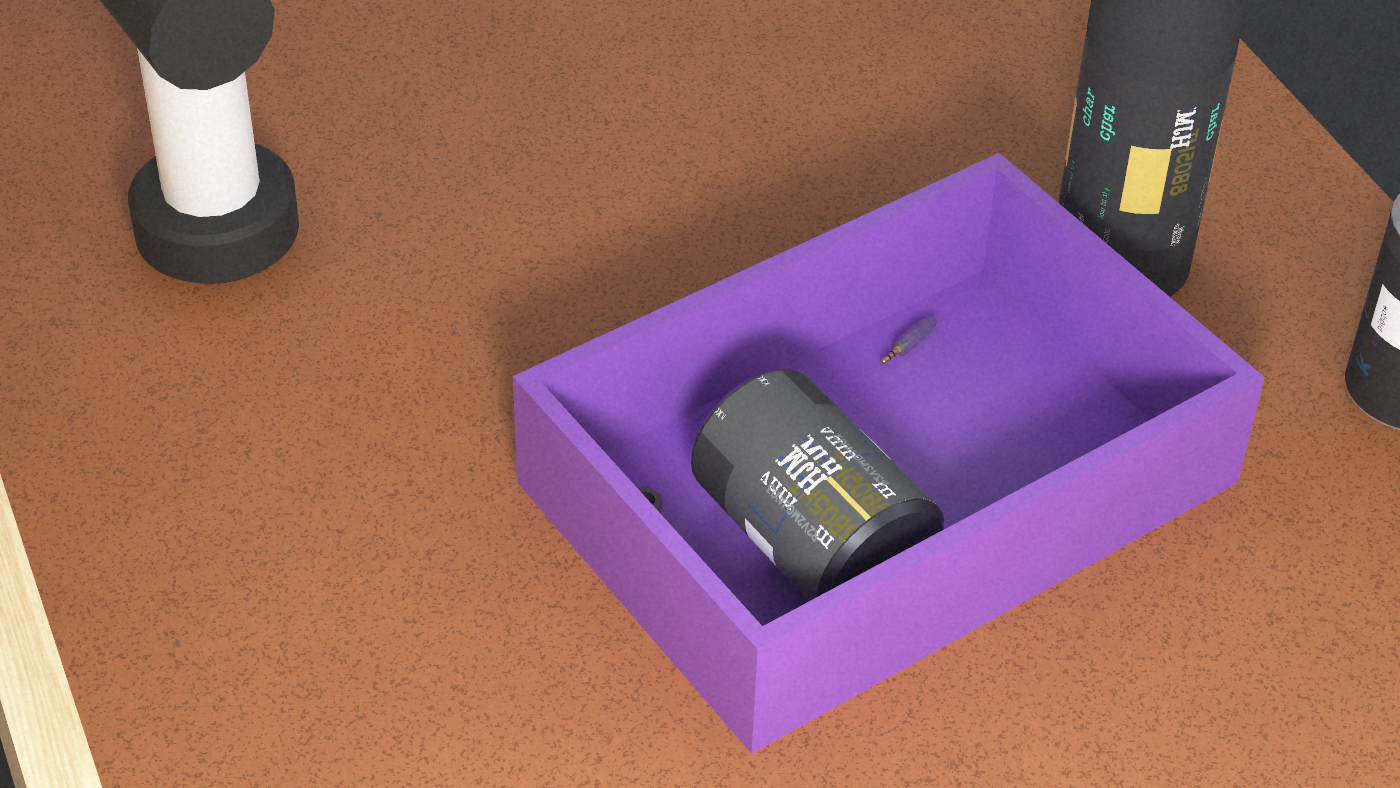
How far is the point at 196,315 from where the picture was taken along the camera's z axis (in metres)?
1.339

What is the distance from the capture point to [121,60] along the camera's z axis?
1.489m

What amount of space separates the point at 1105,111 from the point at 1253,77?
257mm

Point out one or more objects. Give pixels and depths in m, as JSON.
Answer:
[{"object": "can", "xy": [808, 482], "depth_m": 1.165}]

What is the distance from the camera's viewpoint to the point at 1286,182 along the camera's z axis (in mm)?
1434

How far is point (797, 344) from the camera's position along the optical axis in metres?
1.312

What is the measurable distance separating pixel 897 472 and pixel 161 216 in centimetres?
43.2

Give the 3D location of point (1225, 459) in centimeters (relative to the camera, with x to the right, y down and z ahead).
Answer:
(25.8, 3.2, 124.5)

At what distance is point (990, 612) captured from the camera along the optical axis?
3.931 feet

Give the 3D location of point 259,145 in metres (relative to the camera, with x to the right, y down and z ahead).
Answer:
(-0.241, -0.136, 1.383)

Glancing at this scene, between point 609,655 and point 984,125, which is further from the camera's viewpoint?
point 984,125

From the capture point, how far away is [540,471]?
122.6 centimetres

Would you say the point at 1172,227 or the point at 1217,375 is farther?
the point at 1172,227

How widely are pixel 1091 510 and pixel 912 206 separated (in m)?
0.198

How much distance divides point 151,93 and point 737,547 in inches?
15.00

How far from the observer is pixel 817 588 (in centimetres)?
115.7

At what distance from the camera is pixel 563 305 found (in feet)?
4.430
